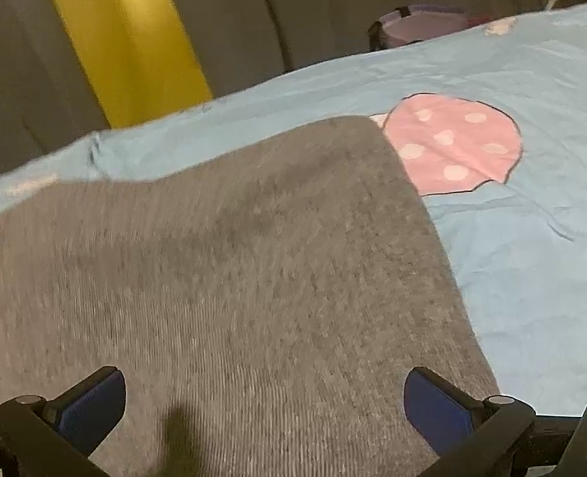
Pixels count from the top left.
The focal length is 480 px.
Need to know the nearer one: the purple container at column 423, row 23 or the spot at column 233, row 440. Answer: Between the purple container at column 423, row 23 and the spot at column 233, row 440, the one more in the foreground is the spot at column 233, row 440.
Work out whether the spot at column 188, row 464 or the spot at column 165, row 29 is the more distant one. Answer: Depth comparison of the spot at column 188, row 464 and the spot at column 165, row 29: the farther is the spot at column 165, row 29.
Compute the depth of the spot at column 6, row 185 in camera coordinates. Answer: Relative to the camera, the spot at column 6, row 185 sits at a depth of 18.3 inches.
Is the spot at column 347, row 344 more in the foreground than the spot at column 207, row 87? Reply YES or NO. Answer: YES
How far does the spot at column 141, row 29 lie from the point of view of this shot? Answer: From the lens, the spot at column 141, row 29 is about 40.9 inches away.
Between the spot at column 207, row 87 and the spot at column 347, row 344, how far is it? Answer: As the crow flies, the spot at column 347, row 344 to the spot at column 207, row 87 is 43.0 inches.
